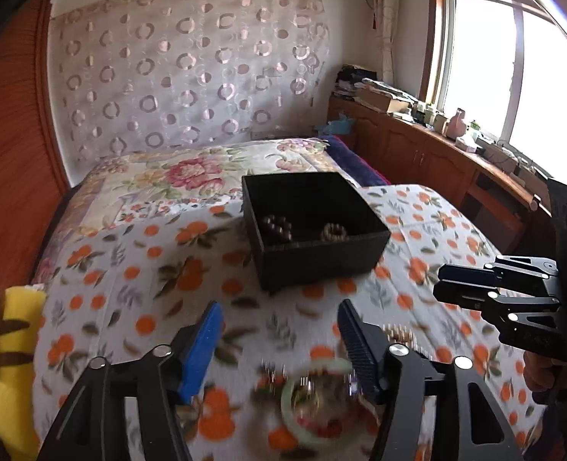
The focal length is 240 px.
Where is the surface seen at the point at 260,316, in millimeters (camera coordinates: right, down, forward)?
(-20, 75, 196)

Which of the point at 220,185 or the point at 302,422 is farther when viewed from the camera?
the point at 220,185

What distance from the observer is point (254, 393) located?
0.467 feet

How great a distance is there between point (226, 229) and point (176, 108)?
1.796 m

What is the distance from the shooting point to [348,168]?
44.91 inches

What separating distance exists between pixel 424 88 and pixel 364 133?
2.286 feet

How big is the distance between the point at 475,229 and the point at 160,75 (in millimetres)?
2033

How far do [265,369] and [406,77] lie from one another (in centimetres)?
226.2

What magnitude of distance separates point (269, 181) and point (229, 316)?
6.46 inches

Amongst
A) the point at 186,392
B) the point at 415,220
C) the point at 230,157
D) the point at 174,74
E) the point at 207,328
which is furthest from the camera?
the point at 174,74

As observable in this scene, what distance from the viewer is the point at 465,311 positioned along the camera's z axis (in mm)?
202

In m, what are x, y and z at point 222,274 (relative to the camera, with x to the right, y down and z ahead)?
(-0.062, 0.044, 0.230)

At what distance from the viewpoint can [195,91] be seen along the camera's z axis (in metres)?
1.544

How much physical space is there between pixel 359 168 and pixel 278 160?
16.10 inches

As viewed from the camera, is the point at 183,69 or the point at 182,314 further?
the point at 183,69

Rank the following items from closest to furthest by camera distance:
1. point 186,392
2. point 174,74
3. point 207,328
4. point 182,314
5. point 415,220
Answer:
point 186,392 < point 207,328 < point 182,314 < point 415,220 < point 174,74

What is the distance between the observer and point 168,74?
1.361 meters

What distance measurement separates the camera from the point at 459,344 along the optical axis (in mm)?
171

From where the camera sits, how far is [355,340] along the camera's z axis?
0.086m

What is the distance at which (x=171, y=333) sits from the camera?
0.566ft

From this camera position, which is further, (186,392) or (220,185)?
(220,185)

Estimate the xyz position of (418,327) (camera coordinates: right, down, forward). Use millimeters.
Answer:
(134, 93, 191)

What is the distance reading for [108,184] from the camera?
0.832 metres
